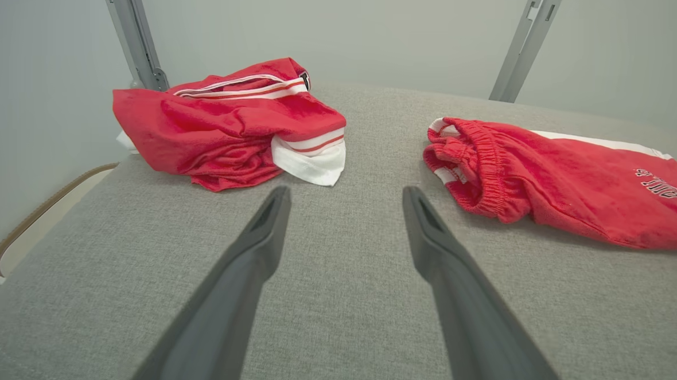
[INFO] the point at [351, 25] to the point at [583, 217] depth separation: 18.5 in
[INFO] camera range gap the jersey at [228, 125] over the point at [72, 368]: 3.4 in
